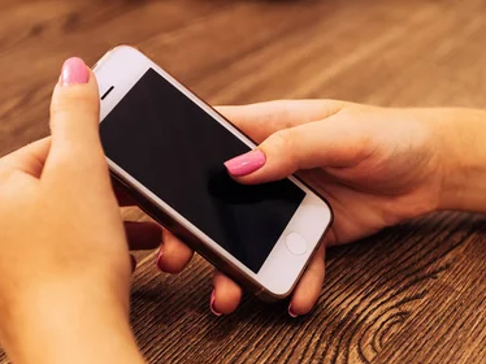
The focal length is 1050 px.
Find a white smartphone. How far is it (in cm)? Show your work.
Position in the image: (198, 178)
Edge pixels: (94, 69), (299, 274)
Size in pixels = √((299 - 94)² + (274 - 69)²) = 290 px
True size ≈ 11.3 cm
Depth = focal length · true size / size in pixels = 1050 · 11.3 / 290 = 40.9 cm
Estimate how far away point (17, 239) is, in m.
0.35
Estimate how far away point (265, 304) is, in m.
0.42
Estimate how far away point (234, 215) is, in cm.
40.9
